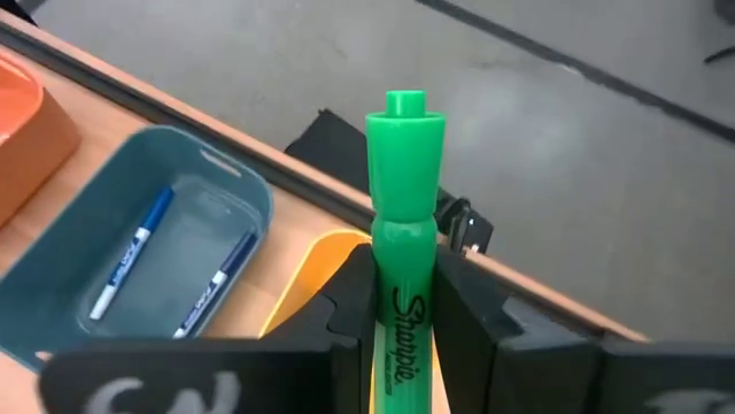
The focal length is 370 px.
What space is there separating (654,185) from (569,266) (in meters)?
0.506

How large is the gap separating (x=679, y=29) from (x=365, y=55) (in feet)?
4.770

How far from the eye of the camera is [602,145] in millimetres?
1428

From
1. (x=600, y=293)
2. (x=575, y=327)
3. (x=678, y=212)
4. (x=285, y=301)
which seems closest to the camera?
(x=285, y=301)

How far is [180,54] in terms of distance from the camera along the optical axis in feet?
4.676

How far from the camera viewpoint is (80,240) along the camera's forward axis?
1.034ft

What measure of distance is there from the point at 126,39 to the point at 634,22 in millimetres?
2176

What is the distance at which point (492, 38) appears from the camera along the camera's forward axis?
157.0 cm

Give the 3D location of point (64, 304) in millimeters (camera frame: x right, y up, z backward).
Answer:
(-262, -86, -322)

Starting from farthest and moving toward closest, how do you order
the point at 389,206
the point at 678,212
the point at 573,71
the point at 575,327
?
1. the point at 573,71
2. the point at 678,212
3. the point at 575,327
4. the point at 389,206

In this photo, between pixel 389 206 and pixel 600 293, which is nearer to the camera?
pixel 389 206

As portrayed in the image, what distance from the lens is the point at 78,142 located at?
1.269 feet

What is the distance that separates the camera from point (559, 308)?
0.360 meters

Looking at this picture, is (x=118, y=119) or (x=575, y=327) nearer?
(x=575, y=327)

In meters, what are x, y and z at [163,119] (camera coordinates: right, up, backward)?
(-0.216, 0.094, -0.399)

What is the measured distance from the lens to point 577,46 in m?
1.596

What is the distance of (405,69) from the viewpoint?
1482 mm

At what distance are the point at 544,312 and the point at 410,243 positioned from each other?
0.336 m

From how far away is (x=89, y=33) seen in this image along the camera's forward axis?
4.663 ft

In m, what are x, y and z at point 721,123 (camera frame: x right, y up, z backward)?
(1.473, 0.337, -1.507)

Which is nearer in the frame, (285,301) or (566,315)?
(285,301)

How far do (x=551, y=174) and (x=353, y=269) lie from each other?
1468mm

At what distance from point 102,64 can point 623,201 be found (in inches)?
61.73
